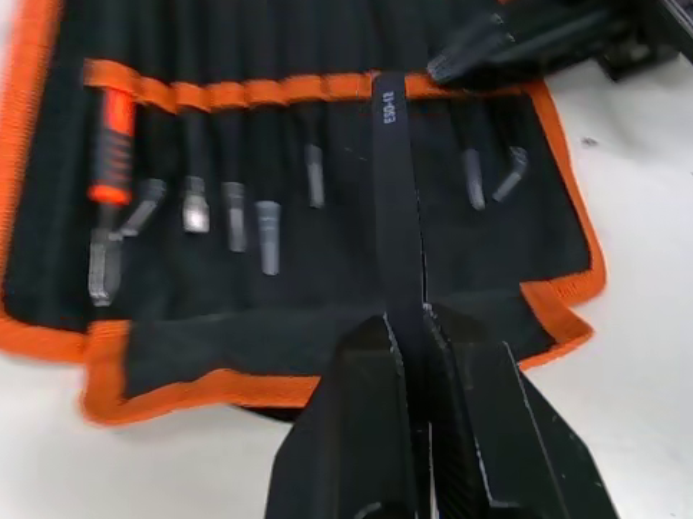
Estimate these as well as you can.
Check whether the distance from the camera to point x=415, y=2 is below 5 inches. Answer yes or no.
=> no
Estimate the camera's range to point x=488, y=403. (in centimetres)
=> about 6.6 centimetres
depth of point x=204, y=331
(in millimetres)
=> about 180 millimetres
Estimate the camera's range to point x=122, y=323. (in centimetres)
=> about 18.2 centimetres
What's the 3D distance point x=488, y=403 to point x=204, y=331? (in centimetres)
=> about 12.9 centimetres
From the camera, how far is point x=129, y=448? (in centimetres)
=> about 17.0 centimetres
